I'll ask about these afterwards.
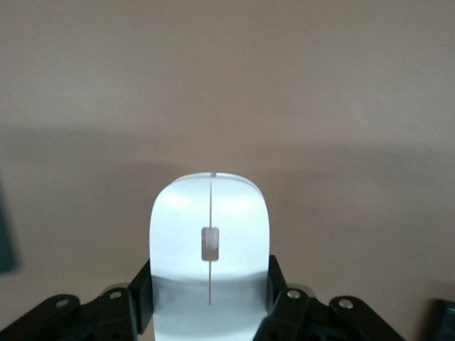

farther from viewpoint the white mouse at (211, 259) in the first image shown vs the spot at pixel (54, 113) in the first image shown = The spot at pixel (54, 113) in the first image shown.
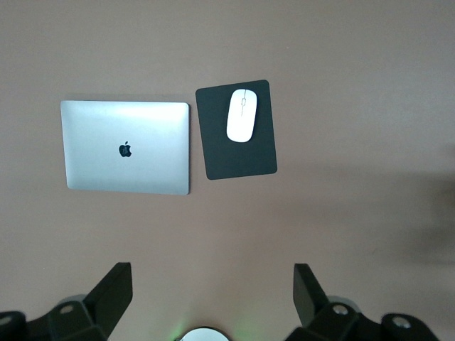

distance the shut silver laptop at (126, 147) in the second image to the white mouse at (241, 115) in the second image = 11 inches.
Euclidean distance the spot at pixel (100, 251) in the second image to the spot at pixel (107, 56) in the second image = 19 inches.
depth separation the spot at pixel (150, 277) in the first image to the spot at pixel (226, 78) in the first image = 4 inches.
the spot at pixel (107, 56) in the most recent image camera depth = 24 inches.
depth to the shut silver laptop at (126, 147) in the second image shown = 25 inches.
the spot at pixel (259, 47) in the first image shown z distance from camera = 9 inches.
